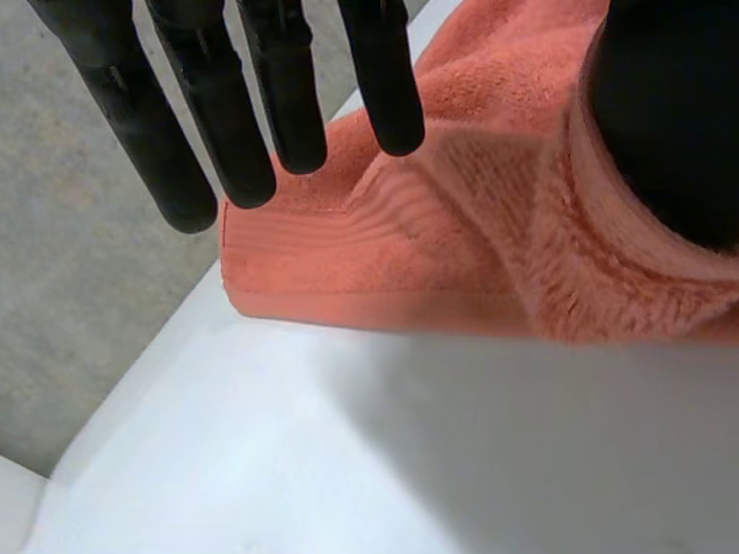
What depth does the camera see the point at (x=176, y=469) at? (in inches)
approx. 12.0 inches
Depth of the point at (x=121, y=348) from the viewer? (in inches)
approx. 23.8 inches
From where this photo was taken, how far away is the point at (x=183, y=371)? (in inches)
approx. 16.1 inches
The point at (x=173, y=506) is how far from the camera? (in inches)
approx. 10.9 inches
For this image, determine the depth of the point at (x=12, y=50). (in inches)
approx. 20.6 inches
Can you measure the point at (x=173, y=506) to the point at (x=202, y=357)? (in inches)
approx. 5.2 inches
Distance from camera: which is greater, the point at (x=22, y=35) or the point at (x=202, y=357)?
the point at (x=22, y=35)
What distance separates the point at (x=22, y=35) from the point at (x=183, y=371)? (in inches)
approx. 14.5 inches
